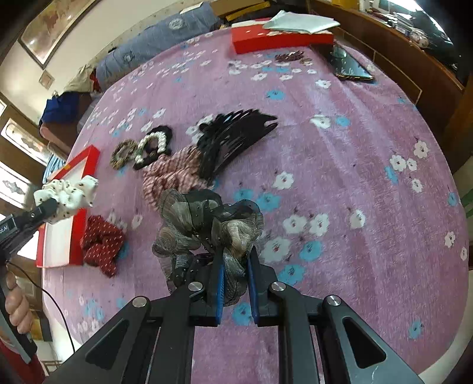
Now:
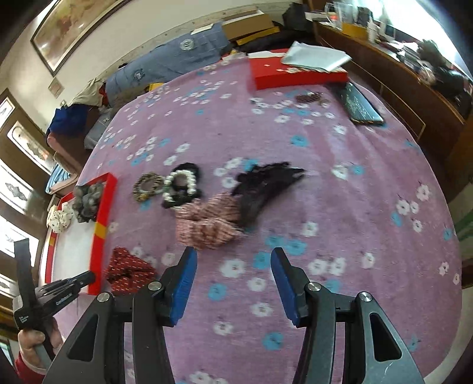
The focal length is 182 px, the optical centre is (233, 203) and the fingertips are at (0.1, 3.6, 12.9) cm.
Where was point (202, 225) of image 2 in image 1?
[163, 179]
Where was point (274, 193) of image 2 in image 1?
[242, 143]
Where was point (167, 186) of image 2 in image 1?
[139, 150]
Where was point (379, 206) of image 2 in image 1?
[368, 158]
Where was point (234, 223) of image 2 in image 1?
[197, 175]
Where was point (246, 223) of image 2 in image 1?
[211, 175]
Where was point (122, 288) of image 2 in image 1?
[93, 255]
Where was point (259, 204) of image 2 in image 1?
[224, 155]
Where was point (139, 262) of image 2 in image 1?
[109, 226]
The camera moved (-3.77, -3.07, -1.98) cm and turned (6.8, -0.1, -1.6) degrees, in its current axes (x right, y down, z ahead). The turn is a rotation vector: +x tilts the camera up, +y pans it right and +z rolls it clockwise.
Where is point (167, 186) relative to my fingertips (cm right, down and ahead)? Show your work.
Same point in image 1: (139, 150)
Lens distortion: too large to triangulate
Estimated depth: about 27.8 cm
Right of the camera: about -10.6 cm
Down from the camera: about -2.7 cm
Offset = (right, down, depth) - fingertips = (-10.6, -2.7, 27.8) - (0.1, 3.6, 12.9) = (-10.7, -6.3, 14.9) cm
Between the fingers? no
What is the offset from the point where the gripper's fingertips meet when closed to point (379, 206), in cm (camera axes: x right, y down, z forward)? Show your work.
Same point in image 1: (368, 158)
Lens distortion: too large to triangulate
Estimated depth: about 18.1 cm
Right of the camera: about 19.0 cm
Down from the camera: about 0.3 cm
Offset = (right, down, depth) - fingertips = (19.0, 0.3, 18.1) - (0.1, 3.6, 12.9) = (18.9, -3.3, 5.2) cm
Between the fingers? no
